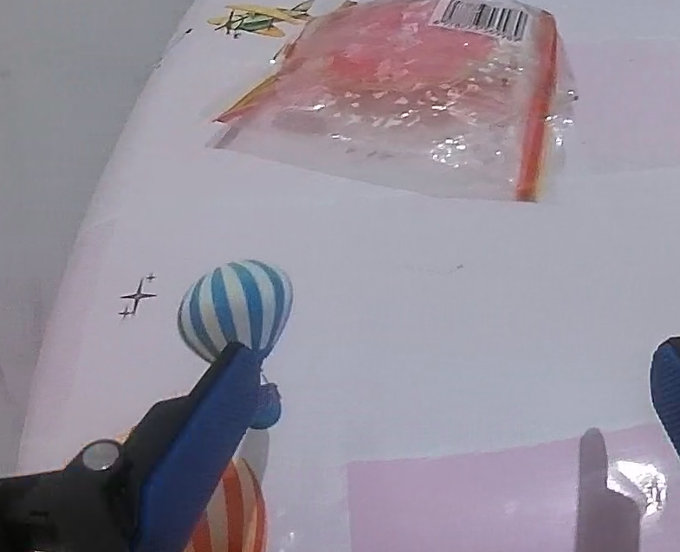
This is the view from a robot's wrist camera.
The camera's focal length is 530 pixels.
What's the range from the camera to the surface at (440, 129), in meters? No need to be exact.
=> approximately 0.20 meters
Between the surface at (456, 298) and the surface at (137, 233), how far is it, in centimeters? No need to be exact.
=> approximately 13 centimeters
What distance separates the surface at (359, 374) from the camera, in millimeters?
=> approximately 153 millimeters
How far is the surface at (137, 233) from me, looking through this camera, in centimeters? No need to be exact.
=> approximately 20 centimeters
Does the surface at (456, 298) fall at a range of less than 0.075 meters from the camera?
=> no
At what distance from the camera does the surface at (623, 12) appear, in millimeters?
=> approximately 240 millimeters
